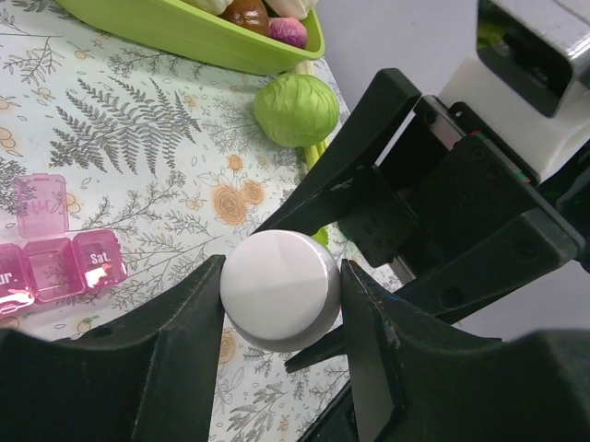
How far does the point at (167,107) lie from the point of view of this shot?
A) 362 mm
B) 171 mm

A) 362 mm

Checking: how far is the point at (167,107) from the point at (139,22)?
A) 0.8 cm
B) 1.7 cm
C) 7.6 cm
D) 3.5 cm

C) 7.6 cm

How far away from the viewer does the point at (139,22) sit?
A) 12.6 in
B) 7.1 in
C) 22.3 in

A) 12.6 in

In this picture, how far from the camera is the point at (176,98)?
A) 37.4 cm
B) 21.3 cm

A) 37.4 cm

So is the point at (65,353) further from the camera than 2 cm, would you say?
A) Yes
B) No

A) Yes

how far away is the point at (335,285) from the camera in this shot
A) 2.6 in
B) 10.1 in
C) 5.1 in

C) 5.1 in

